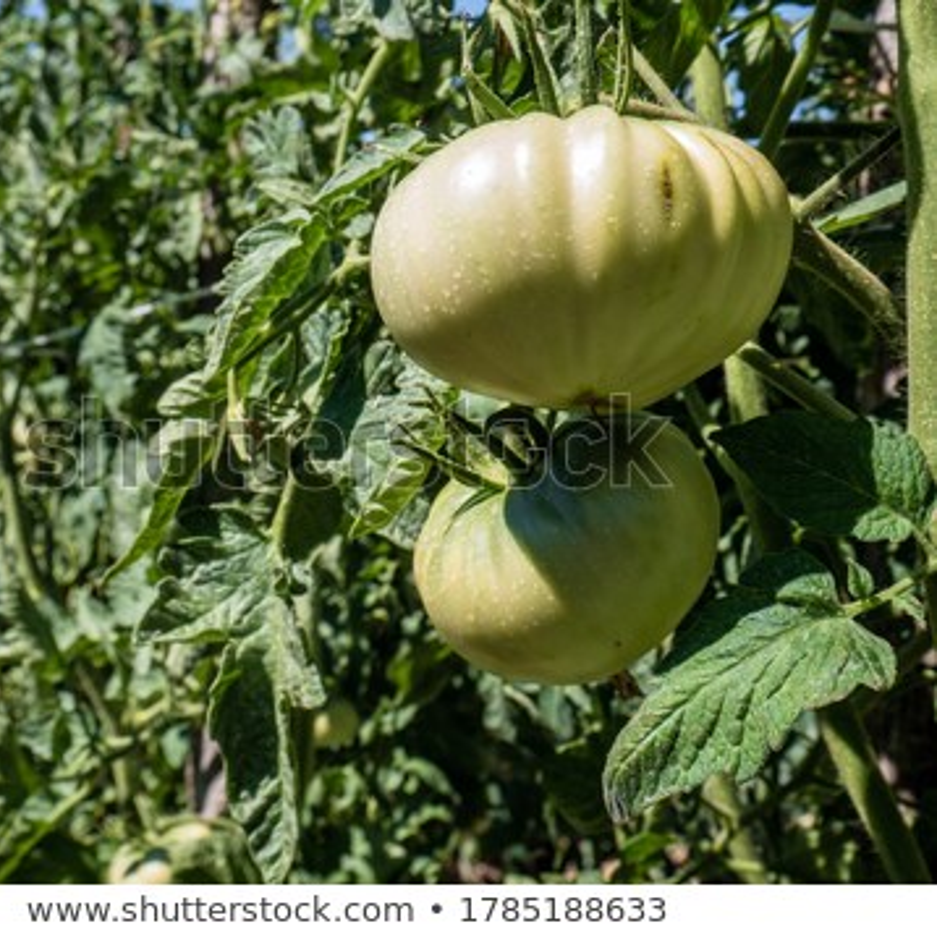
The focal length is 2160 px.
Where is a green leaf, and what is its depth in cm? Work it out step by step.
Location: (744, 684)
Edges: (605, 799), (838, 603)
Size in the image = sqrt((838 - 605)**2 + (799 - 603)**2) = 304 px
True size ~ 7.5 cm
Depth = focal length * true size / size in the image = 2160 * 7.5 / 304 = 53.3 cm
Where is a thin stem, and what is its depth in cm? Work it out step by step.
Location: (872, 794)
Edges: (830, 707), (914, 883)
Size in the image = sqrt((914 - 830)**2 + (883 - 707)**2) = 195 px
True size ~ 6.1 cm
Depth = focal length * true size / size in the image = 2160 * 6.1 / 195 = 67.6 cm
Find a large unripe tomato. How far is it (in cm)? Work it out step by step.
Location: (582, 255)
Edges: (372, 281), (786, 234)
Size in the image = sqrt((786 - 372)**2 + (281 - 234)**2) = 417 px
True size ~ 9.8 cm
Depth = focal length * true size / size in the image = 2160 * 9.8 / 417 = 50.8 cm
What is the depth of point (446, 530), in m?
0.585
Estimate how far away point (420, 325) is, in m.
0.518
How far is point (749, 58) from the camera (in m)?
0.781
